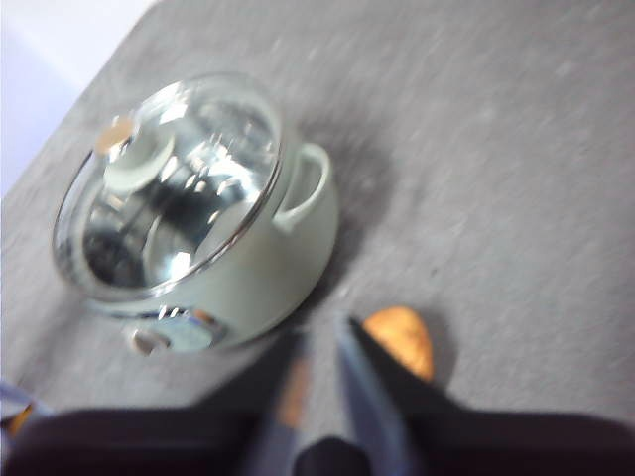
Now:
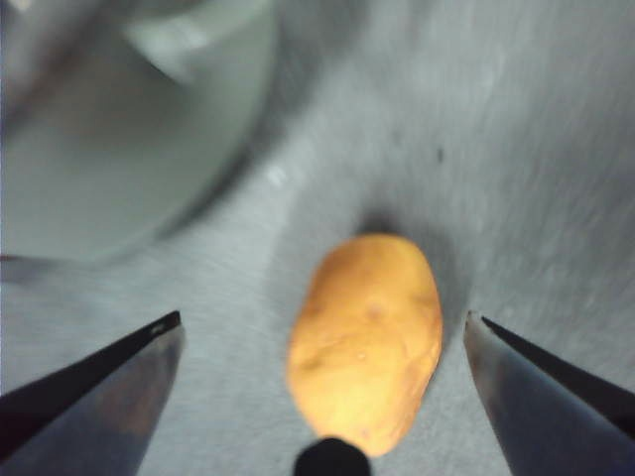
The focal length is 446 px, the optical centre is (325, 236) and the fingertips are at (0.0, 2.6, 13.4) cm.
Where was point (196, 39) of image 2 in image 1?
[298, 217]
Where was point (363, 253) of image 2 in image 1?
[380, 312]
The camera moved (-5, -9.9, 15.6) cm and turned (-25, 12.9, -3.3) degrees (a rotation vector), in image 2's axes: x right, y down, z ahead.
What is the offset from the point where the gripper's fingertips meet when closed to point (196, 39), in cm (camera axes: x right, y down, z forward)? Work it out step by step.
Match in image 1: (298, 217)
Lens distortion: small
Corrected for the turn = (298, 217) rotated by (25, -12.9, 3.3) degrees = (190, -7)
Disparity in y = -7 - 39 = -46 px
Pixels from centre = -7 - 236 = -243 px
Depth = (focal length * move down - pixels from centre * move ahead) / disparity = (446 * (-9.9) - (-243) * 15.6) / (-46) = (-4415.4 - (-3790.8)) / (-46) = -624.6 / (-46) = 13.6 cm
Right of the camera = (x - centre x) * depth / focal length = (196 - 325) * 13.6 / 446 = -3.9 cm
Down from the camera = (y - centre y) * depth / focal length = (39 - 236) * 13.6 / 446 = -6.0 cm
From the fingertips = (right, down, depth) - fingertips = (-3.9, -6.0, 13.6) - (0.0, 2.6, 13.4) = (-3.9, -8.6, 0.2) cm
Between the fingers? no
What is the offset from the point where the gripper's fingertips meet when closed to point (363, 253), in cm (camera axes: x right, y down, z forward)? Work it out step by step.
Match in image 1: (380, 312)
Lens distortion: small
Corrected for the turn = (380, 312) rotated by (25, -12.9, 3.3) degrees = (279, 113)
Disparity in y = 113 - 253 = -140 px
Pixels from centre = 113 - 236 = -123 px
Depth = (focal length * move down - pixels from centre * move ahead) / disparity = (446 * (-9.9) - (-123) * 15.6) / (-140) = (-4415.4 - (-1918.8)) / (-140) = -2496.6 / (-140) = 17.8 cm
Right of the camera = (x - centre x) * depth / focal length = (363 - 325) * 17.8 / 446 = 1.5 cm
Down from the camera = (y - centre y) * depth / focal length = (253 - 236) * 17.8 / 446 = 0.7 cm
From the fingertips = (right, down, depth) - fingertips = (1.5, 0.7, 17.8) - (0.0, 2.6, 13.4) = (1.5, -1.9, 4.4) cm
Between the fingers? no
